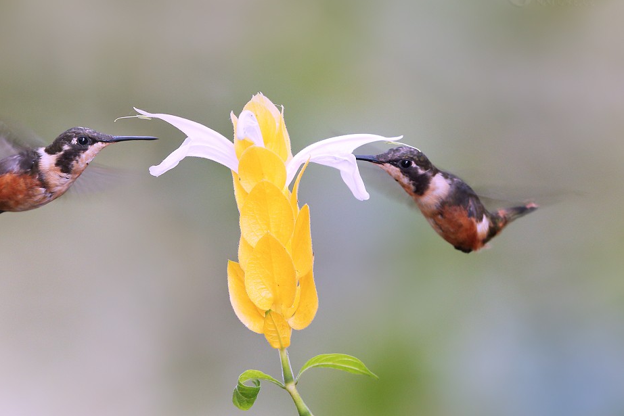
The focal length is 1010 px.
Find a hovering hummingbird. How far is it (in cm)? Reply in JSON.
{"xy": [19, 157], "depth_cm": 37.3}
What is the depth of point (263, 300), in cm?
30.0
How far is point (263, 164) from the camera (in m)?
0.293
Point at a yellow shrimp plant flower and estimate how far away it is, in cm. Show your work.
Position in the image: (271, 212)
Edge pixels: (254, 95), (286, 345)
Span in the image = √((286 - 254)² + (345 - 95)²) = 252 px
Actual span ≈ 7.5 cm
Distance = focal length · actual span / span in the image = 1010 · 7.5 / 252 = 30.1 cm
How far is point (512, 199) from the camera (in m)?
0.444
